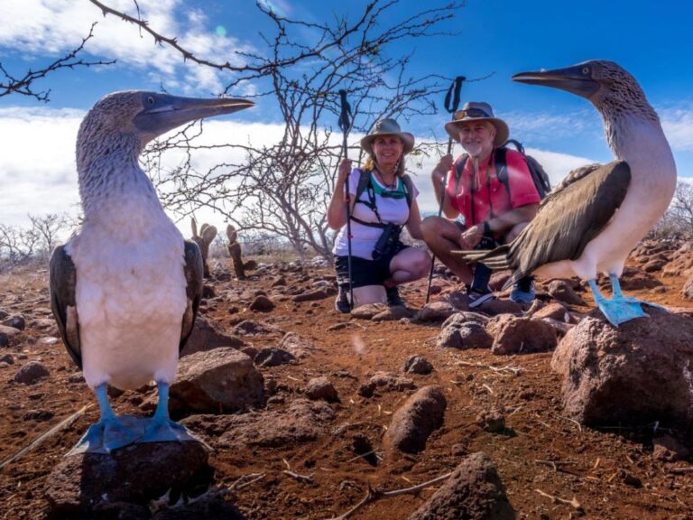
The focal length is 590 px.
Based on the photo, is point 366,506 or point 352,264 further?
point 352,264

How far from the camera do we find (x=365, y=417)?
2.84 meters

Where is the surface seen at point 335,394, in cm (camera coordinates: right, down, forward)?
(-6, 71, 311)

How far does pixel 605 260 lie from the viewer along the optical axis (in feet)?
10.5

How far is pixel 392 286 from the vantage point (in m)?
6.68

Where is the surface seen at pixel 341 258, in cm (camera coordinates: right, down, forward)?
(-5, -1, 659)

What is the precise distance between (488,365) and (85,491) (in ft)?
7.12

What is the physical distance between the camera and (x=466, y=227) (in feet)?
20.4

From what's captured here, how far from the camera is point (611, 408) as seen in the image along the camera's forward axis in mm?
2545

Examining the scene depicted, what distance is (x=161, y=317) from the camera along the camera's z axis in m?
2.59

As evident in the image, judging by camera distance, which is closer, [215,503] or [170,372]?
[215,503]

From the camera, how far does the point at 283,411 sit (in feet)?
9.60

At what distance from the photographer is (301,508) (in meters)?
2.12

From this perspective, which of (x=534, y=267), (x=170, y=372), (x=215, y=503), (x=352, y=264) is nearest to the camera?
(x=215, y=503)

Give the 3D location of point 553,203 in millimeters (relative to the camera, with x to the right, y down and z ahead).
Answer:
(1265, -344, 3508)

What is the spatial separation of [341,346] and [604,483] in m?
2.61

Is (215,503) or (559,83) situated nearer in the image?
(215,503)

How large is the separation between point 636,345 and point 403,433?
111 centimetres

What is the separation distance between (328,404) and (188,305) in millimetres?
857

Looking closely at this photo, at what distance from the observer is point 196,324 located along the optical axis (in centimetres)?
422

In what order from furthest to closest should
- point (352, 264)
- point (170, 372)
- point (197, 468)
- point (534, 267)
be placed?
point (352, 264) > point (534, 267) > point (170, 372) > point (197, 468)

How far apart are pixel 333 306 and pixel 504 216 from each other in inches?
93.6

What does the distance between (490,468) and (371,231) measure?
187 inches
